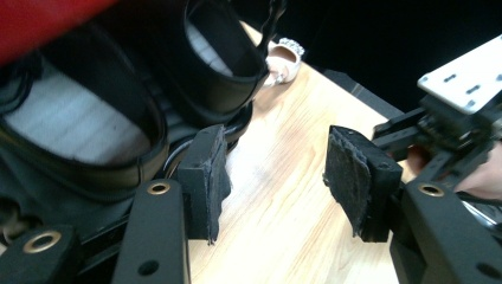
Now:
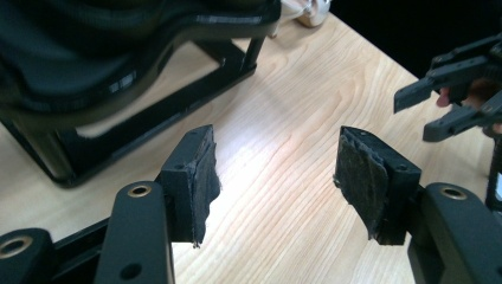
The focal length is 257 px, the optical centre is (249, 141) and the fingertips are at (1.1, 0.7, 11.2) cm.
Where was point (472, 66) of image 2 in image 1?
[406, 137]
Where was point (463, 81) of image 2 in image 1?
[402, 147]
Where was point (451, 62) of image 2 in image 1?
[389, 132]
